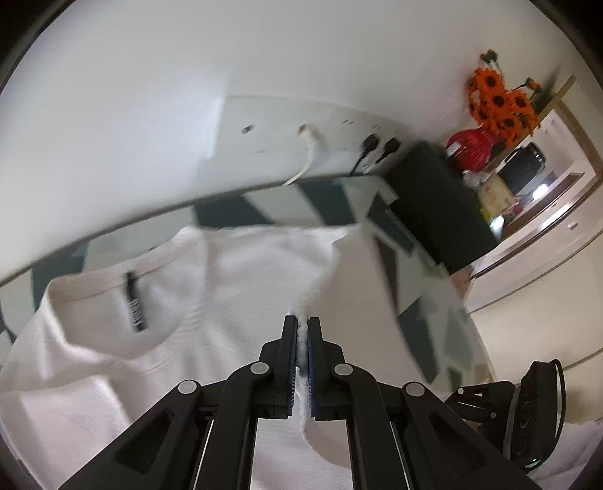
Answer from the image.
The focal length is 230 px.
For this image, determine the depth of the white textured shirt located at (x=211, y=302).
Answer: around 23.4 cm
What is the distance between the camera and the black box located at (x=437, y=204)?
Answer: around 43.2 cm
how far is the black box located at (x=437, y=204) from the black label located at (x=135, y=302) in real life
Answer: around 55.6 cm
